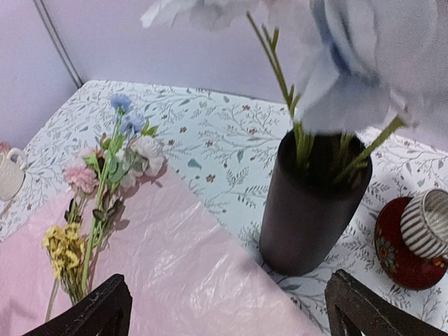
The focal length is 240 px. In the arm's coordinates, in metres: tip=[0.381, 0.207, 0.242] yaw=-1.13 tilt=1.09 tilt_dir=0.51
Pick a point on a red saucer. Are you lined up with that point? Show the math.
Red saucer: pixel (413, 272)
Spot straight below the gripper: (250, 310)
Gap right in the picture: about 0.249 m
Gap up in the picture: about 0.011 m
Picture right, in the arm's axes = (cos(yaw), sin(yaw)) = (cos(-1.13), sin(-1.13)) = (0.427, -0.904)
Picture up, in the arm's axes = (-sin(yaw), cos(yaw)) = (0.904, 0.427)
Move = gap right * picture right + gap up * picture up = 0.249 * (0.427, -0.904) + 0.011 * (0.904, 0.427) = (0.116, -0.220) m
Target = tip + move = (0.381, 0.207) + (0.116, -0.220) = (0.497, -0.013) m
Distance to move = sqrt(0.116^2 + (-0.220)^2) = 0.249 m
Lined up (within 0.02 m)? 0.249 >= 0.02, so no
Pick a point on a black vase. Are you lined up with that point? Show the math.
Black vase: pixel (306, 216)
Spot straight below the gripper: (250, 310)
Gap right in the picture: about 0.055 m
Gap up in the picture: about 0.060 m
Picture right, in the arm's axes = (cos(yaw), sin(yaw)) = (cos(-1.13), sin(-1.13)) = (0.427, -0.904)
Picture up, in the arm's axes = (-sin(yaw), cos(yaw)) = (0.904, 0.427)
Move = gap right * picture right + gap up * picture up = 0.055 * (0.427, -0.904) + 0.060 * (0.904, 0.427) = (0.078, -0.024) m
Target = tip + move = (0.381, 0.207) + (0.078, -0.024) = (0.459, 0.183) m
Distance to move = sqrt(0.078^2 + (-0.024)^2) = 0.082 m
Lined up (within 0.02 m)? 0.082 >= 0.02, so no
